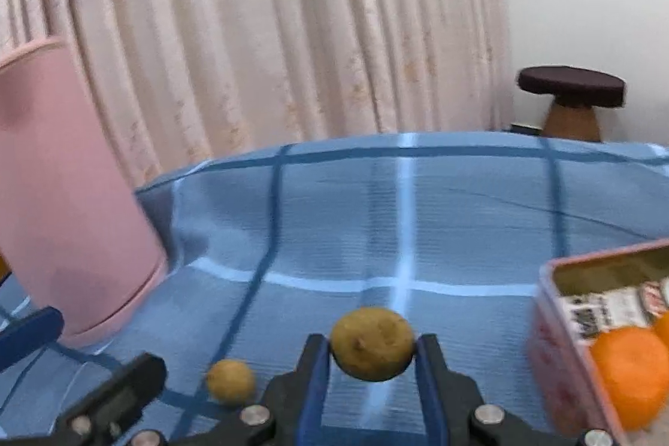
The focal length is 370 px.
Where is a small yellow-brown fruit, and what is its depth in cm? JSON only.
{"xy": [372, 345], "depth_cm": 11.5}
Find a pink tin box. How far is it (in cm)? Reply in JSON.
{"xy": [551, 354], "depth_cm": 14.3}
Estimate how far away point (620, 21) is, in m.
1.486
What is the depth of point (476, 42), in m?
1.784
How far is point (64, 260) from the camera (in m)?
0.199
